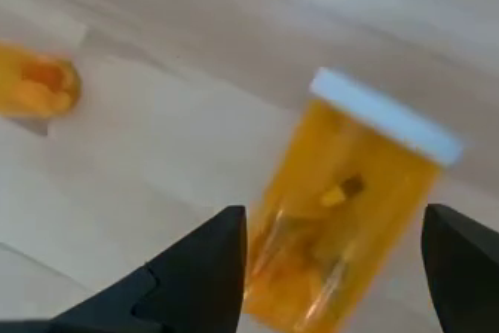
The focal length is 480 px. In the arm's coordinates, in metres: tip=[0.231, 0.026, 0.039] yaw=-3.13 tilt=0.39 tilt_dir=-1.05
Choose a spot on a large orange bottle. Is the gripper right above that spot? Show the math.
Large orange bottle: pixel (339, 208)
Where the gripper would land: (349, 205)
Gap right in the picture ≈ -0.002 m
Gap up in the picture ≈ -0.002 m
Picture right, in the arm's axes = (cos(yaw), sin(yaw)) = (cos(-3.13), sin(-3.13)) = (-1.000, -0.012)
Picture up, in the arm's axes = (-sin(yaw), cos(yaw)) = (0.012, -1.000)
Move = gap right × picture right + gap up × picture up = -0.002 × (-1.000, -0.012) + (-0.002) × (0.012, -1.000) = (0.002, 0.002) m
New position = tip + move = (0.231, 0.026) + (0.002, 0.002) = (0.233, 0.028) m
Distance to move = √(0.002² + 0.002²) = 0.003 m
Lined up (within 0.02 m)? 0.003 < 0.02, so yes
